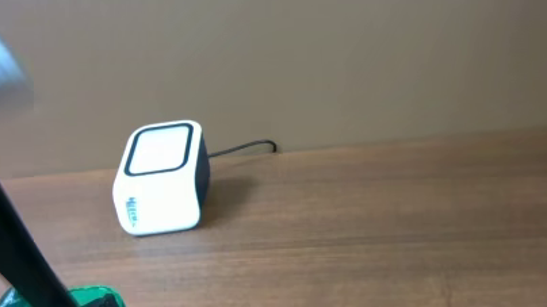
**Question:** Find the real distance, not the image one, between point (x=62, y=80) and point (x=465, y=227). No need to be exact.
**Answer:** The Euclidean distance from point (x=62, y=80) to point (x=465, y=227) measures 57 centimetres.

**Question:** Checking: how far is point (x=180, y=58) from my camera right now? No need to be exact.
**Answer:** Seen from the camera, point (x=180, y=58) lies at a depth of 62 centimetres.

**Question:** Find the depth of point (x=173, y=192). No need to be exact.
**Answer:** In camera coordinates, point (x=173, y=192) has a depth of 49 centimetres.

